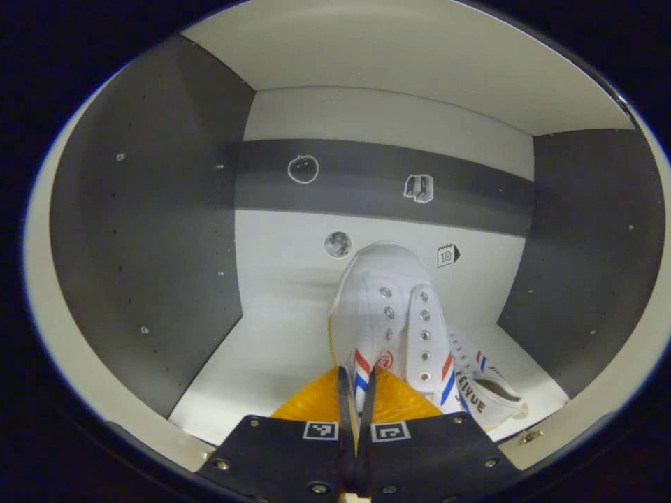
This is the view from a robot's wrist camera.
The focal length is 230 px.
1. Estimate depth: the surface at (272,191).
Roughly 28.7 cm.
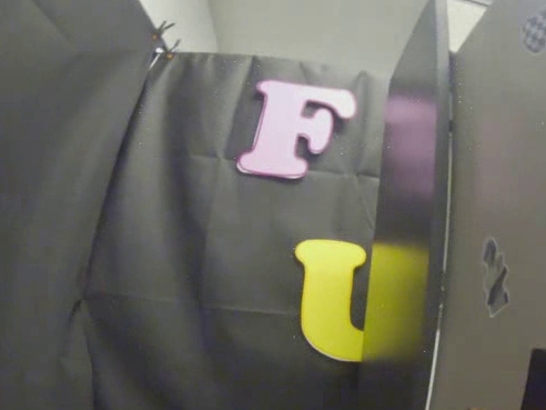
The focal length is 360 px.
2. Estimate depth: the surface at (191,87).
Roughly 101.9 cm.
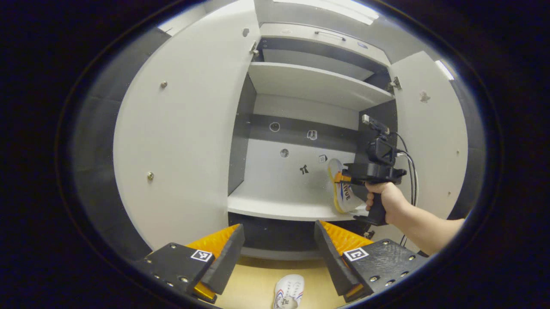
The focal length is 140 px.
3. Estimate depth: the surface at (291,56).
Roughly 42.4 cm.
